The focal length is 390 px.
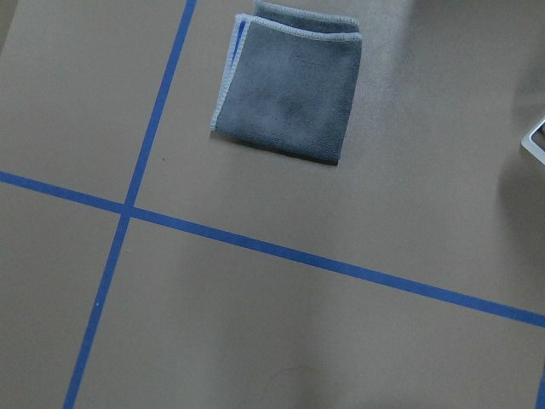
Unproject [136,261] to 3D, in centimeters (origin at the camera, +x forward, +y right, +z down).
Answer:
(37.3, -13.0, 5.5)

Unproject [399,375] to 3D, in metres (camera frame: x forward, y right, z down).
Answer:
(0.339, 0.109, 0.148)

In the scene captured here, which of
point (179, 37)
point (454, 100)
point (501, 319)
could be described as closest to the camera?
point (501, 319)

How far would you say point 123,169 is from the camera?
384 millimetres

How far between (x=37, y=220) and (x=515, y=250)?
0.45 m

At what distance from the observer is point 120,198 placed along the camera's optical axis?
38.1cm

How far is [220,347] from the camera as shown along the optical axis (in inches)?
14.03

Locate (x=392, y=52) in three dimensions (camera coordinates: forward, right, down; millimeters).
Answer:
(372, 112, -142)

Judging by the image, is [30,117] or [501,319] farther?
[30,117]

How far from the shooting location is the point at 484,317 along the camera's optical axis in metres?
0.34

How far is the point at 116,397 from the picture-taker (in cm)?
36.1

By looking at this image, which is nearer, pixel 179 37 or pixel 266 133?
pixel 266 133

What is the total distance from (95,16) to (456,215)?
40.6 cm

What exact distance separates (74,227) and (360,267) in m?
0.28

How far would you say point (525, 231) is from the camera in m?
0.34

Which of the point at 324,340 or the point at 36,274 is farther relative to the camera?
the point at 36,274

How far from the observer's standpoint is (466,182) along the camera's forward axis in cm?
35.2

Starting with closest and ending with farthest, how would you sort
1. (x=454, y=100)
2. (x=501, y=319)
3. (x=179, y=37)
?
1. (x=501, y=319)
2. (x=454, y=100)
3. (x=179, y=37)

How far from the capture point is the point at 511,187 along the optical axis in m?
0.35

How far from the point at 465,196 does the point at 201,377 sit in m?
0.29

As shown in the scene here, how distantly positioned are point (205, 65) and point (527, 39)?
30.2 cm

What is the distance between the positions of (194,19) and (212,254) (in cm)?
23.5

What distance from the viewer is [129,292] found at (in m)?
0.37
